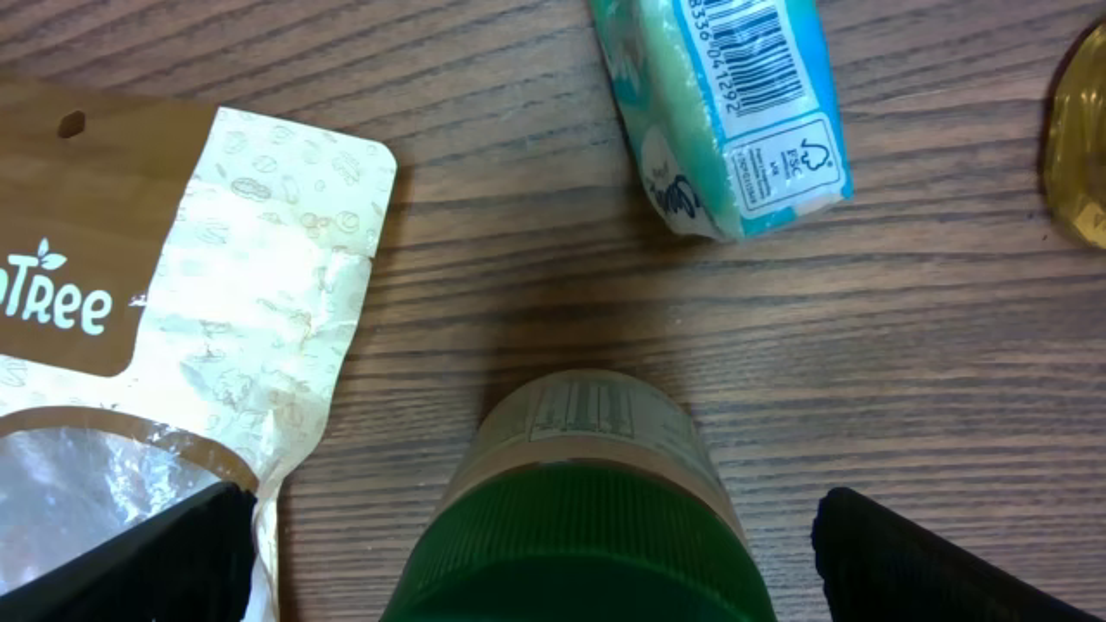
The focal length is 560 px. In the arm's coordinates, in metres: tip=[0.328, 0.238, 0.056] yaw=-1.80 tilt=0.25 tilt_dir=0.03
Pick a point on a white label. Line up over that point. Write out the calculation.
White label: pixel (785, 161)
Where the gripper would land: (547, 513)
Offset right in the picture ≈ 0.038 m
Offset up in the picture ≈ 0.058 m
Picture right, in the arm's axes = (cos(yaw), sin(yaw)) = (cos(-1.80), sin(-1.80)) = (-0.227, -0.974)
Picture up, in the arm's axes = (-sin(yaw), cos(yaw)) = (0.974, -0.227)
Move = offset right × picture right + offset up × picture up = 0.038 × (-0.227, -0.974) + 0.058 × (0.974, -0.227) = (0.048, -0.050) m
New position = tip + move = (0.328, 0.238) + (0.048, -0.050) = (0.376, 0.188) m
Length of the move = √(0.048² + (-0.050)²) = 0.069 m
Lined up before moving (within 0.02 m)? 0.069 ≥ 0.02, so no
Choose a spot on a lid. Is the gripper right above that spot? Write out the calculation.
Lid: pixel (578, 541)
Where the gripper would land: (547, 513)
Offset right in the picture ≈ 0.006 m
Offset up in the picture ≈ 0.006 m (as if seen from straight overhead; perspective puts the point's pixel below the landing spot)
Picture right, in the arm's axes = (cos(yaw), sin(yaw)) = (cos(-1.80), sin(-1.80)) = (-0.227, -0.974)
Picture up, in the arm's axes = (-sin(yaw), cos(yaw)) = (0.974, -0.227)
Move = offset right × picture right + offset up × picture up = 0.006 × (-0.227, -0.974) + 0.006 × (0.974, -0.227) = (0.004, -0.007) m
New position = tip + move = (0.328, 0.238) + (0.004, -0.007) = (0.332, 0.231) m
Length of the move = √(0.004² + (-0.007)²) = 0.008 m
Lined up (within 0.02 m)? 0.008 < 0.02, so yes
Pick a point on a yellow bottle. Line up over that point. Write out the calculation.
Yellow bottle: pixel (1077, 130)
Where the gripper would land: (547, 513)
Offset right in the picture ≈ 0.116 m
Offset up in the picture ≈ 0.069 m
Picture right, in the arm's axes = (cos(yaw), sin(yaw)) = (cos(-1.80), sin(-1.80)) = (-0.227, -0.974)
Picture up, in the arm's axes = (-sin(yaw), cos(yaw)) = (0.974, -0.227)
Move = offset right × picture right + offset up × picture up = 0.116 × (-0.227, -0.974) + 0.069 × (0.974, -0.227) = (0.041, -0.129) m
New position = tip + move = (0.328, 0.238) + (0.041, -0.129) = (0.369, 0.109) m
Length of the move = √(0.041² + (-0.129)²) = 0.135 m
Lined up before moving (within 0.02 m)? 0.135 ≥ 0.02, so no
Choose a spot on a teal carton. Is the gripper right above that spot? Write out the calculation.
Teal carton: pixel (716, 61)
Where the gripper would land: (547, 513)
Offset right in the picture ≈ 0.026 m
Offset up in the picture ≈ 0.074 m
Picture right, in the arm's axes = (cos(yaw), sin(yaw)) = (cos(-1.80), sin(-1.80)) = (-0.227, -0.974)
Picture up, in the arm's axes = (-sin(yaw), cos(yaw)) = (0.974, -0.227)
Move = offset right × picture right + offset up × picture up = 0.026 × (-0.227, -0.974) + 0.074 × (0.974, -0.227) = (0.066, -0.042) m
New position = tip + move = (0.328, 0.238) + (0.066, -0.042) = (0.394, 0.196) m
Length of the move = √(0.066² + (-0.042)²) = 0.078 m
Lined up (within 0.02 m)? 0.078 ≥ 0.02, so no
